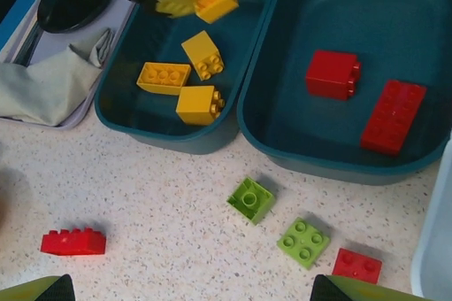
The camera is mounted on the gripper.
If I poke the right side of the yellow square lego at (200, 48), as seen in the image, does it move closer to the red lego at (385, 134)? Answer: no
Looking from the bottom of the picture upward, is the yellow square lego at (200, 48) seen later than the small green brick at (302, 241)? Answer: yes
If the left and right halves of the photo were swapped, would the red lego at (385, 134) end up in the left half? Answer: yes
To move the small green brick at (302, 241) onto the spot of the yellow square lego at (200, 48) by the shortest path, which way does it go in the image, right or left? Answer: left
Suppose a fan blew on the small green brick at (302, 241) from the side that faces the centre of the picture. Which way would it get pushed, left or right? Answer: right
